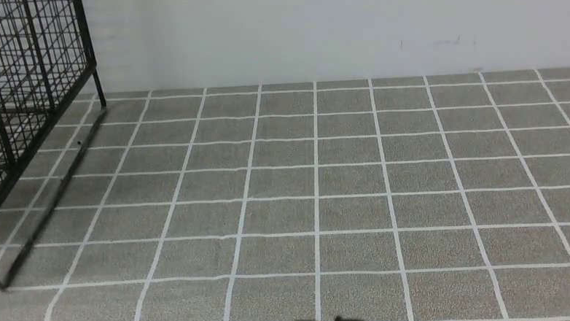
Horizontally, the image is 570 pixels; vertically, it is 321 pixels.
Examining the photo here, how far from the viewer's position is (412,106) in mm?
542

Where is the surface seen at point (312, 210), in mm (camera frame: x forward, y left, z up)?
(433, -18, -33)

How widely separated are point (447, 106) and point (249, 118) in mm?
162

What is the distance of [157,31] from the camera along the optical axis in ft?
1.903

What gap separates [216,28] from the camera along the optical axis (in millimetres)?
576

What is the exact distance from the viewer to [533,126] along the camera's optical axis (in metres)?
0.500

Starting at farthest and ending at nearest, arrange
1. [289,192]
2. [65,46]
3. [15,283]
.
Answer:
[65,46]
[289,192]
[15,283]

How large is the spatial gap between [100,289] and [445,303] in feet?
0.644

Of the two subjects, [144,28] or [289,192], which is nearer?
[289,192]

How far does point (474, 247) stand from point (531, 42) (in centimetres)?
25.6

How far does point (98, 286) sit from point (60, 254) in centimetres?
4.4

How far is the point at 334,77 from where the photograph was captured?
597mm

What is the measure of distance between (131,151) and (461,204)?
0.253m

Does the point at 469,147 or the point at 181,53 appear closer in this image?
the point at 469,147

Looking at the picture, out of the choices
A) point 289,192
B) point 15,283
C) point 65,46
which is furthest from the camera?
point 65,46

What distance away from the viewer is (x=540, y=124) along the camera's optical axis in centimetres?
50.2

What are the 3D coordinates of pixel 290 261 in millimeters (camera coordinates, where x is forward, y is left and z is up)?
(391, -3, -60)

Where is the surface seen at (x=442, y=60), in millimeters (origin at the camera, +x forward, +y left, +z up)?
(583, -139, 88)

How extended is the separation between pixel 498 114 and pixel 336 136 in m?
0.130

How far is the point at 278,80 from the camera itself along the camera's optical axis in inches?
23.65

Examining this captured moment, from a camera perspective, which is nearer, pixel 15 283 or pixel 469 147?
pixel 15 283

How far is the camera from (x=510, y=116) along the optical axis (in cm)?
51.6

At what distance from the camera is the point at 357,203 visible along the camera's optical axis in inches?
17.13
